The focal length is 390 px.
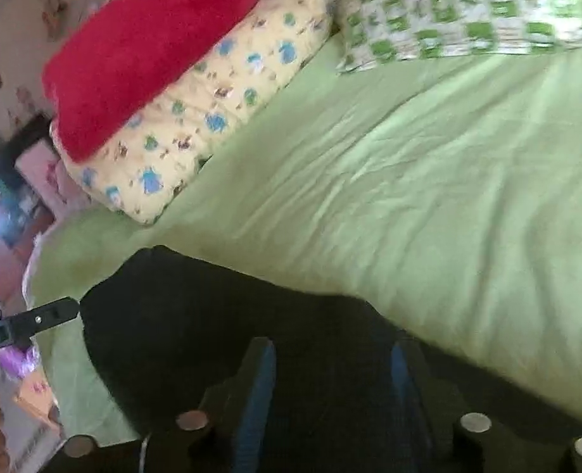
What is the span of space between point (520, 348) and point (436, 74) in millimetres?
330

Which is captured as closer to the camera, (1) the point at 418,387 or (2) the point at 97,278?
(1) the point at 418,387

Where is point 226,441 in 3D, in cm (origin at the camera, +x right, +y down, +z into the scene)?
(-1.6, 4.7, 8.0)

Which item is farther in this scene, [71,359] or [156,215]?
[156,215]

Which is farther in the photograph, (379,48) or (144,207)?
(144,207)

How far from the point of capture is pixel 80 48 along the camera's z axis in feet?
1.774

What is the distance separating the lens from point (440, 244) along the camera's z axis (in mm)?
242

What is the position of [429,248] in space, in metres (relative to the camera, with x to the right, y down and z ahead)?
(0.091, 0.008, 0.245)

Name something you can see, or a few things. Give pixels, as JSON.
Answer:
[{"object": "pants", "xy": [183, 337]}]

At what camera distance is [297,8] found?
1.845 ft

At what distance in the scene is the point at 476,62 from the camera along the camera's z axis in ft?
1.172

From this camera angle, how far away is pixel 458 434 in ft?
0.243

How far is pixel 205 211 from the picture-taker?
18.37 inches

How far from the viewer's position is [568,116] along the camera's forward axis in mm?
243

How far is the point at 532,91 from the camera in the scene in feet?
0.929

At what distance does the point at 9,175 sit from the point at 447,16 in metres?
2.728

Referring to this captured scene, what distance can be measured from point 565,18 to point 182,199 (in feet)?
1.725

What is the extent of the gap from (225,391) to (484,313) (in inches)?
6.08
